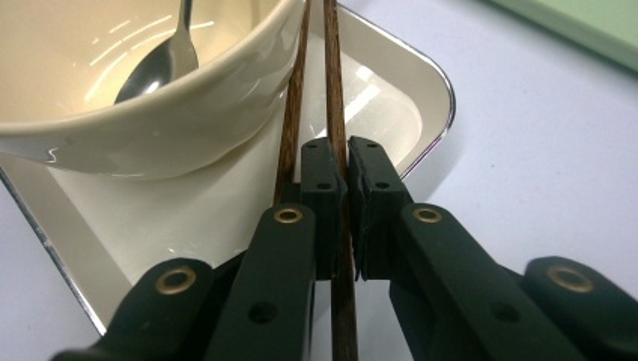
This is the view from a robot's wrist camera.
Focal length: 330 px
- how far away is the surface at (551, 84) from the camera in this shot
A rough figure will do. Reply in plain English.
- From the lens, the surface at (551, 84) is about 6 in away.
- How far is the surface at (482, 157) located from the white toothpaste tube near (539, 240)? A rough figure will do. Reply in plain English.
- There isn't a white toothpaste tube in this view.
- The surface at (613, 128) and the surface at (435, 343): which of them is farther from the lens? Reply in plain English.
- Between the surface at (435, 343) and the surface at (613, 128), the one that lies farther from the camera is the surface at (613, 128).
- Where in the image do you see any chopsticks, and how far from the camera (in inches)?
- (331, 91), 5 in
